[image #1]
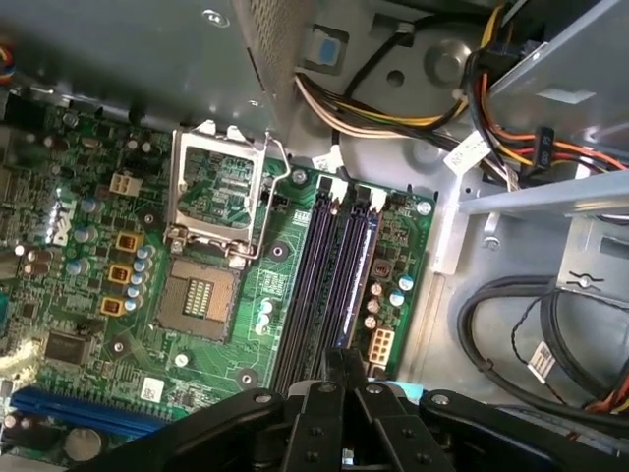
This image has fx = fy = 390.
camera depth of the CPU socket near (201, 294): 22 centimetres.
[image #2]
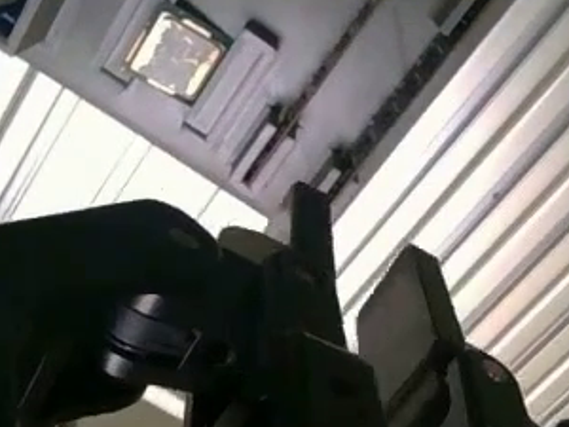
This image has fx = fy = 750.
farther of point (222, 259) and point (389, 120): Point (389, 120).
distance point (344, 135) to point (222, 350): 26 centimetres.
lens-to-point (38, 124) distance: 37 centimetres.
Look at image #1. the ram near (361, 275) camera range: 19 centimetres.
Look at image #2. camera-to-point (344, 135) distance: 36 centimetres.
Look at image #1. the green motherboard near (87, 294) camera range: 22 centimetres.
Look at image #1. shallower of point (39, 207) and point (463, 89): Point (463, 89).
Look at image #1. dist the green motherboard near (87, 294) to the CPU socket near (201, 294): 6 centimetres.
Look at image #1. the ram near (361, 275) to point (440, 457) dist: 11 centimetres.
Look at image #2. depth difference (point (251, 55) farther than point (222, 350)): 23 centimetres.
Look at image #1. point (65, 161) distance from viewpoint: 22 centimetres.
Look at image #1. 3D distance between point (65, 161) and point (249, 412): 19 centimetres.
